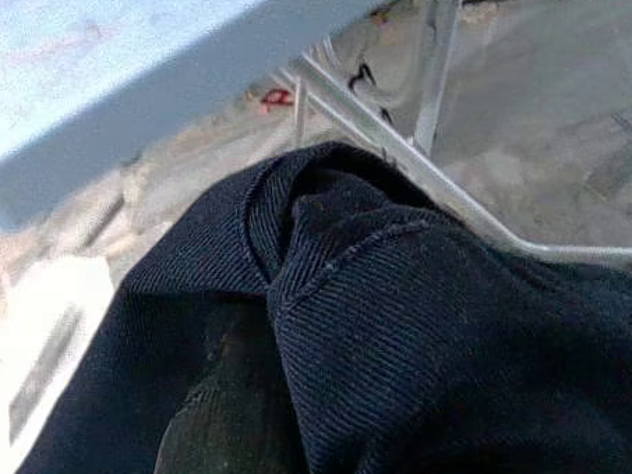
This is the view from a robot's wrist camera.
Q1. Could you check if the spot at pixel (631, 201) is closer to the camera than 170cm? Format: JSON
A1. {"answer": true}

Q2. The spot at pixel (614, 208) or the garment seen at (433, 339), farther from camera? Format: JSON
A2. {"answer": "spot at pixel (614, 208)"}

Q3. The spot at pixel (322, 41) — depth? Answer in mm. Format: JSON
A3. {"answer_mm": 373}

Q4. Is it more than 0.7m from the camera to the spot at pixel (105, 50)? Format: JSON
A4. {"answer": false}

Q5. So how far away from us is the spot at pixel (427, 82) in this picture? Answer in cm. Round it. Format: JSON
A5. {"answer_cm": 75}

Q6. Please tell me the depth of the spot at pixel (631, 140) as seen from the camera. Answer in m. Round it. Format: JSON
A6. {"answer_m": 1.20}

